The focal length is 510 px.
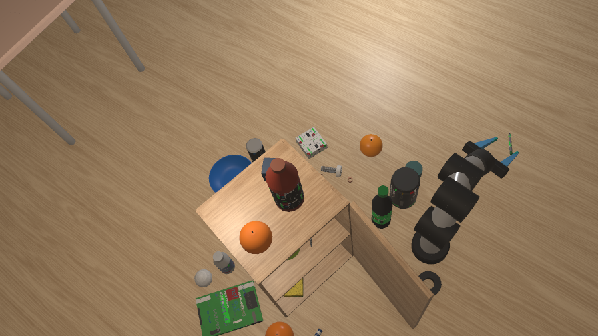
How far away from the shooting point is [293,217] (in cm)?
116.6

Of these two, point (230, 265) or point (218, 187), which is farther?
point (218, 187)

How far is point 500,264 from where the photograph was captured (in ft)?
4.871

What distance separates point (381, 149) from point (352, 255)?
36.1 centimetres

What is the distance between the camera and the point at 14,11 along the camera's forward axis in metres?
1.530

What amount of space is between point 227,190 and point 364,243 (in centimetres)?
37.2

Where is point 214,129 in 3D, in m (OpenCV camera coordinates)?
(-0.301, -0.137, 1.807)

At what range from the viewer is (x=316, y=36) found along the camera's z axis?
1.936m

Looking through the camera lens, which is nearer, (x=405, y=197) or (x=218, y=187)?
(x=405, y=197)

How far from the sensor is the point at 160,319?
153.3cm

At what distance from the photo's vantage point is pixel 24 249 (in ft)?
5.550

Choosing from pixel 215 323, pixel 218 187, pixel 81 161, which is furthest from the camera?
pixel 81 161

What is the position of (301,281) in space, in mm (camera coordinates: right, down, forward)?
(7, 336, 1500)

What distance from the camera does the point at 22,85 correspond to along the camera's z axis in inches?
78.99

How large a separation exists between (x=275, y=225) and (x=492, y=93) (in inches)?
39.29

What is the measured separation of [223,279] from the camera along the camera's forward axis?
1.564 meters

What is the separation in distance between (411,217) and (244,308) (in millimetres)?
580

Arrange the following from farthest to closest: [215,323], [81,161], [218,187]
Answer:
[81,161]
[218,187]
[215,323]

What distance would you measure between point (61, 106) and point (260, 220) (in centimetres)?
117.3

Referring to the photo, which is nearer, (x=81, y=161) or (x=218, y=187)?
(x=218, y=187)

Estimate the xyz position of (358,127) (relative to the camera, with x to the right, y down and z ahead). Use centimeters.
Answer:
(20.5, -14.1, 174.1)

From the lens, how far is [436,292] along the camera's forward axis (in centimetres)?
145.3

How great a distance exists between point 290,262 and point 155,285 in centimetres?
50.6
